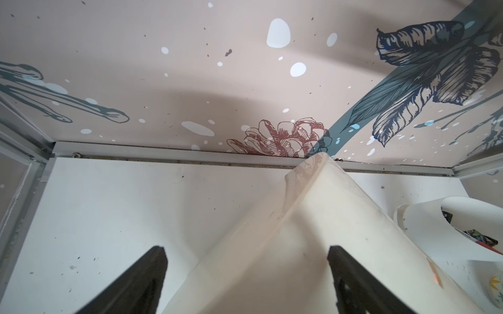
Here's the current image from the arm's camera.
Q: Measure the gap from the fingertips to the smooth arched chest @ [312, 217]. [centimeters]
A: 4.4
